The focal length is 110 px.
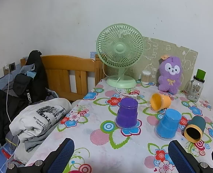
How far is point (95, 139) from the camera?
28.6cm

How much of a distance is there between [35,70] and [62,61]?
235mm

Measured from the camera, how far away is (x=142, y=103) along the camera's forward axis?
464mm

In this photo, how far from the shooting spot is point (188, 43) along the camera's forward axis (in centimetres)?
52.0

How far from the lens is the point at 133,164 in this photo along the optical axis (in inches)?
8.36

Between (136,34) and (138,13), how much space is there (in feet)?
0.803

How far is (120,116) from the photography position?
1.061 ft

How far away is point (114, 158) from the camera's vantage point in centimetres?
23.1

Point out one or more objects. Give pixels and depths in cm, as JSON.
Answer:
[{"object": "purple cup", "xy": [127, 112], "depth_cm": 30.8}, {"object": "flowered tablecloth", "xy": [119, 155], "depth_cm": 24.0}, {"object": "green desk fan", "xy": [120, 56], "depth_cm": 48.9}, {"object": "purple plush toy", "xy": [170, 74], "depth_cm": 54.5}, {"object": "orange cup", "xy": [160, 102], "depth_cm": 42.2}, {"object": "green lid", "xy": [200, 74], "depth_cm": 44.3}]

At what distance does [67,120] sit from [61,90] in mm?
634

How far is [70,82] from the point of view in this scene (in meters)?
0.890

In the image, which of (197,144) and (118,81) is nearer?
(197,144)

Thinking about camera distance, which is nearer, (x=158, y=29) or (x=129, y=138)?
(x=129, y=138)

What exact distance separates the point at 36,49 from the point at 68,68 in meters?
0.450

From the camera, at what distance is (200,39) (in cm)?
47.6

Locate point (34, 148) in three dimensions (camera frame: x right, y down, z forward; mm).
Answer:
(-331, 252, 373)

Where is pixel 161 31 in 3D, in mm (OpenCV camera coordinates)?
(304, -344, 558)

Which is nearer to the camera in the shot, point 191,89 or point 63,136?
point 63,136
